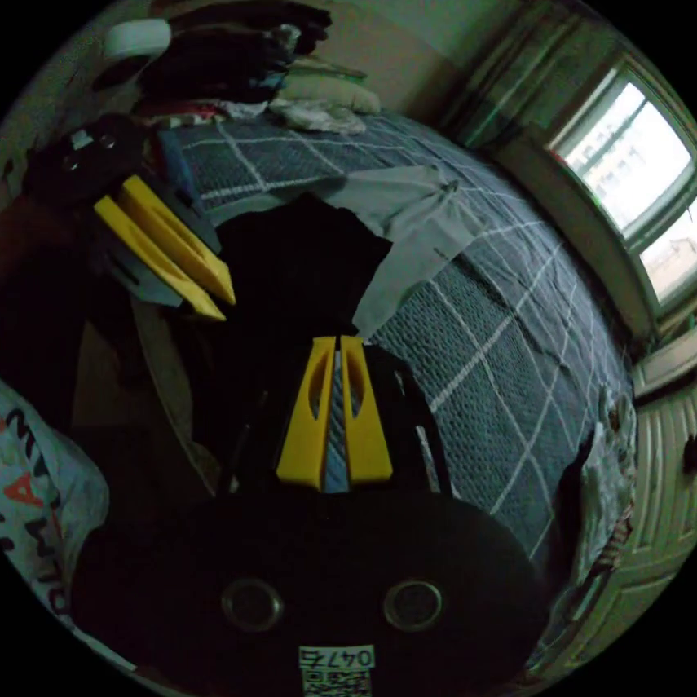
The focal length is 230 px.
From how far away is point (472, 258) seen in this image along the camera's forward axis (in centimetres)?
48.9

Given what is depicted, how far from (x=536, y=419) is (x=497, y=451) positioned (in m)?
0.182

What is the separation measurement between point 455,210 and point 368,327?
1.659ft

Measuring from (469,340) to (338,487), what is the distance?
1.052 feet

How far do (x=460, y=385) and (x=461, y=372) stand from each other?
22 mm

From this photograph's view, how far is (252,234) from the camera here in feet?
0.907

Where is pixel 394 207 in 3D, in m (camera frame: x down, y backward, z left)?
(-0.302, -0.431, -0.098)

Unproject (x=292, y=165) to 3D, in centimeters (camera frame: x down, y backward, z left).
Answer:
(-39.1, -38.8, 12.1)

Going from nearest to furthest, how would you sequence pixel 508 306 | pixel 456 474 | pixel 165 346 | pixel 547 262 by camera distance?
pixel 165 346, pixel 456 474, pixel 508 306, pixel 547 262

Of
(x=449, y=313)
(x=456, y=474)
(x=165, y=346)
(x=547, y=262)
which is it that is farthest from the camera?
(x=547, y=262)

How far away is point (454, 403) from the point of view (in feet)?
1.034

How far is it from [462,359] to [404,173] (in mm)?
538

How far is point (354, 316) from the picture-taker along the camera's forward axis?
0.989ft

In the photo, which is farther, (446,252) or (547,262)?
(547,262)

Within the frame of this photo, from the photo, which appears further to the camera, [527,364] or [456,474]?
[527,364]

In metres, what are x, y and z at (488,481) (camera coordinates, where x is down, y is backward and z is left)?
(0.218, -0.297, -0.228)

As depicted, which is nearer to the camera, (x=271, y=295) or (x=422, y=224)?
(x=271, y=295)

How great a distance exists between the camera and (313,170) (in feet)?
1.314

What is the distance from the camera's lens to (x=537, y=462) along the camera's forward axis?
357 millimetres

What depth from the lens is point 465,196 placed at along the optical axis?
0.672 metres

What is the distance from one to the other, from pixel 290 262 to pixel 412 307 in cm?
20.0

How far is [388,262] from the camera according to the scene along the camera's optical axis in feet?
1.196

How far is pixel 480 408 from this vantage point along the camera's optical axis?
0.338 metres
